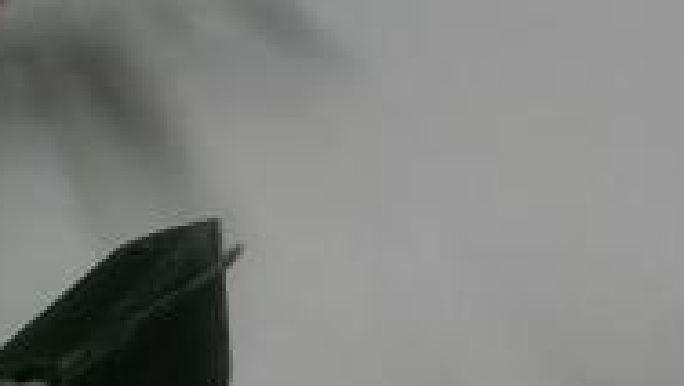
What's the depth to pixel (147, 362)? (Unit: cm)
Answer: Approximately 7.6 centimetres
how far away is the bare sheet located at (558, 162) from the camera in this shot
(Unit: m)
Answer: Approximately 0.274 metres
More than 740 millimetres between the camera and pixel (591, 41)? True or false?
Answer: False
